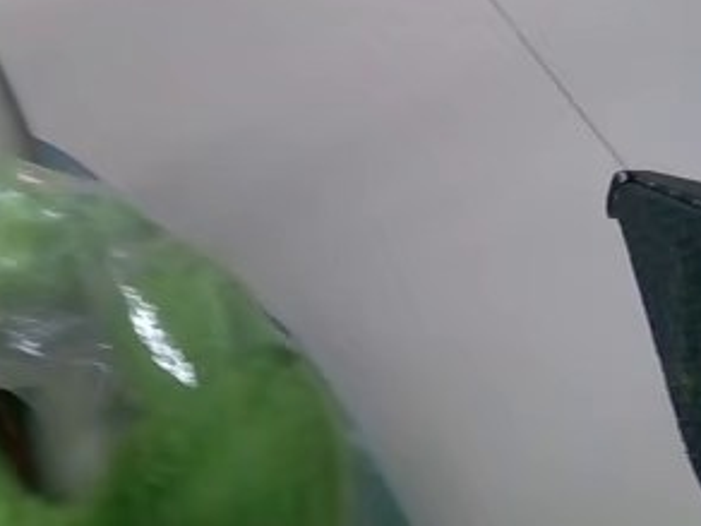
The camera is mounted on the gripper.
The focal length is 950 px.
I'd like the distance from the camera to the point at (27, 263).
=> 4.8in.
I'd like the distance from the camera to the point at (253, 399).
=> 4.7in.
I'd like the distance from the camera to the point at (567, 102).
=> 14.9in.
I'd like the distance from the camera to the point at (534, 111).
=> 14.7in.
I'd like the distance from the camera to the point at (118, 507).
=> 4.4in.
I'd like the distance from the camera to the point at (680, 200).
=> 3.8in.
